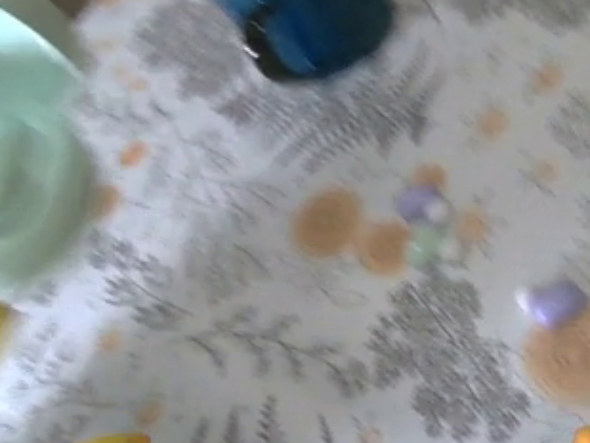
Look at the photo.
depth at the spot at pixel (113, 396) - 40.4 cm.
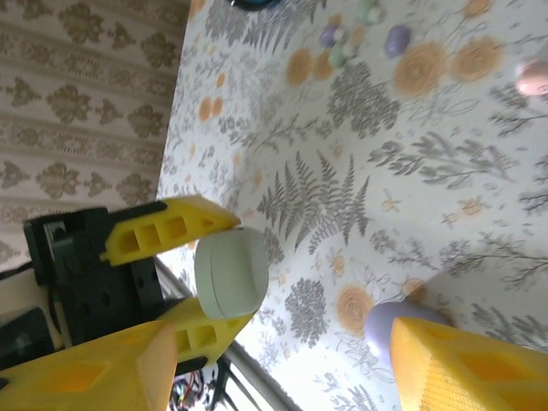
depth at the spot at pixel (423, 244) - 25.0 cm.
